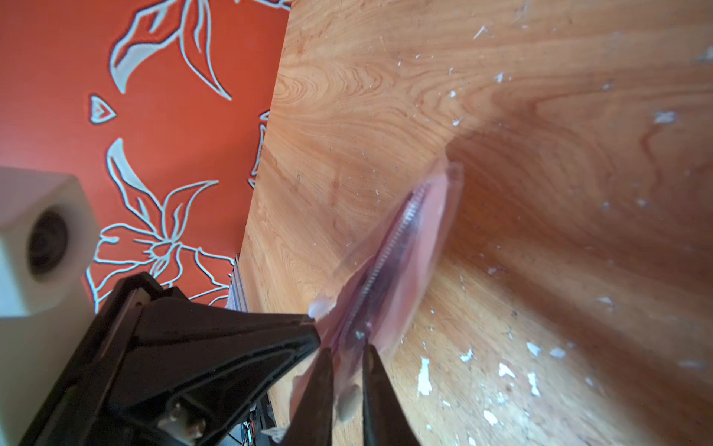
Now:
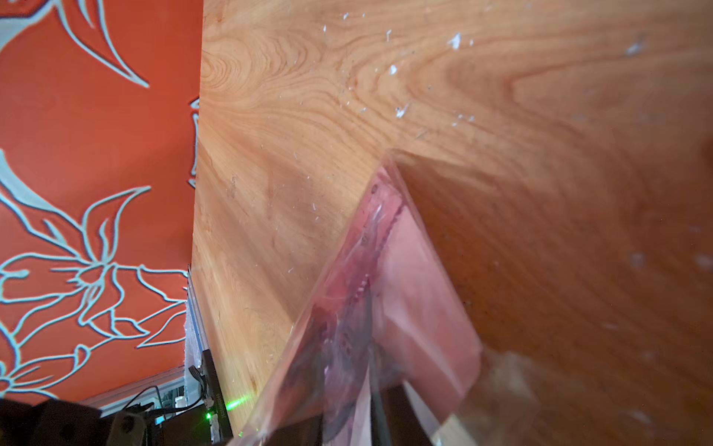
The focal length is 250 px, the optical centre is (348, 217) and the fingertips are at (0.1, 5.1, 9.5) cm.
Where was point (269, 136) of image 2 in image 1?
[340, 140]
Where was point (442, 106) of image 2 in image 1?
[487, 118]
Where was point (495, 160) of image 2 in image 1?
[522, 152]
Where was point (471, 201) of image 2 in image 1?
[504, 179]
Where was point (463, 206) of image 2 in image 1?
[498, 182]
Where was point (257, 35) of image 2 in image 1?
[336, 65]
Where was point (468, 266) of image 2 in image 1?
[499, 222]
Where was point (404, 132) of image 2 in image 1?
[458, 135]
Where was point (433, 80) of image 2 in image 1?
[482, 101]
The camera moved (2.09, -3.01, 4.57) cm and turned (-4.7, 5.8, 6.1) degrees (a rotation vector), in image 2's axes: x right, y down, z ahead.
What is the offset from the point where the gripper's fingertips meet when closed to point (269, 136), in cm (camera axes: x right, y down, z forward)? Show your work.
Match in image 1: (340, 140)
Lens distortion: small
With the camera's turn undone = (340, 140) rotated by (4.7, -5.8, -6.1) degrees = (304, 119)
Shift in x = 304 − 269 = 35 px
Pixels from centre = 304 − 348 = -44 px
Depth = (focal length × move right − pixels from centre × move ahead) ÷ shift = (250 × 2.09 − (-44) × 4.57) ÷ 35 = (522.5 − (-201.08)) ÷ 35 = 723.58 ÷ 35 = 20.7 cm
Right of the camera ≈ -6.5 cm
Down from the camera ≈ -6.3 cm
From the fingertips = (right, down, depth) − fingertips = (-6.5, -6.3, 20.7) − (0.1, 5.1, 9.5) = (-6.6, -11.4, 11.2) cm
Is that point where the fingertips would close? no
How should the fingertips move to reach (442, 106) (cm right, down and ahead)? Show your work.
Match in image 1: (487, 118)
Lens distortion: small, but non-square pixels can throw off triangulation
Depth ≈ 8.8 cm
Right of the camera ≈ 3.3 cm
Down from the camera ≈ -3.7 cm
From the fingertips = (right, down, depth) − fingertips = (3.3, -3.7, 8.8) − (0.1, 5.1, 9.5) = (3.2, -8.8, -0.7) cm
Is that point where the fingertips would close? no
